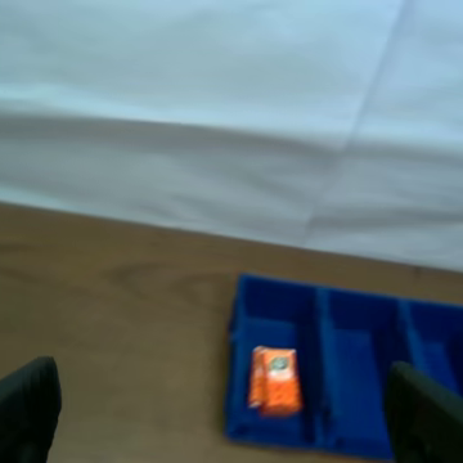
How much farther forward along the tool axis is the small orange candy box seen at (x=275, y=396) than the fingertips in centimetres? No need to be exact. -> ~25 centimeters.
what's the side-to-side gap from the fingers to the small orange candy box seen at (x=275, y=396)
Report lengths in centimetres. No need to be exact. -> Right: 5 centimeters.
In the wrist cam, what up/down offset separates the end effector's pointing axis from the small orange candy box seen at (x=275, y=396) in centimetres? No need to be exact. -> Down: 28 centimeters.
